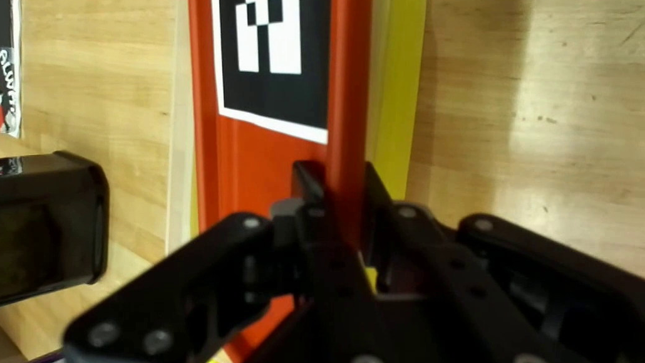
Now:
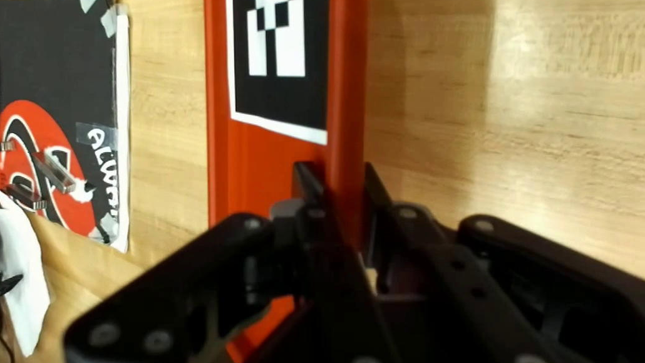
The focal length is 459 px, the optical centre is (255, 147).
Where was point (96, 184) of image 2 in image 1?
[3, 90]
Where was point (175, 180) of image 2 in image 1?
[40, 78]
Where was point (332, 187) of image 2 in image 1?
on the gripper
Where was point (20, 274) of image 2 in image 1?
out of view
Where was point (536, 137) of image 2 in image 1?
[167, 10]
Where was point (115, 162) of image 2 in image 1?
[12, 72]
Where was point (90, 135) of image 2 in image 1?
[0, 55]
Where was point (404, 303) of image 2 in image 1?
on the gripper
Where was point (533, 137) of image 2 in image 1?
[166, 10]
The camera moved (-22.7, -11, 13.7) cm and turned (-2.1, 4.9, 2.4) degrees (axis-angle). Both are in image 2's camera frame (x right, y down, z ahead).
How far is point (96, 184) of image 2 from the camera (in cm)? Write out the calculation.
Match in image 1: (3, 90)
Lens distortion: small
With the camera's turn undone = (3, 90) rotated by (2.1, -4.9, -2.4) degrees = (-55, 81)
Parallax in x = -55 − 96 = -151 px
Pixels from centre = -55 − 255 = -310 px
Depth = (focal length × move right − pixels from centre × move ahead) / parallax = (459 × (-22.7) − (-310) × 13.7) / (-151) = (-10419.3 − (-4247)) / (-151) = -6172.3 / (-151) = 40.9 cm
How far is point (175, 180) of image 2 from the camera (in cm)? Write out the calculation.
Match in image 1: (40, 78)
Lens distortion: small
With the camera's turn undone = (40, 78) rotated by (2.1, -4.9, -2.4) degrees = (-15, 68)
Parallax in x = -15 − 175 = -190 px
Pixels from centre = -15 − 255 = -270 px
Depth = (focal length × move right − pixels from centre × move ahead) / parallax = (459 × (-22.7) − (-270) × 13.7) / (-190) = (-10419.3 − (-3699)) / (-190) = -6720.3 / (-190) = 35.4 cm
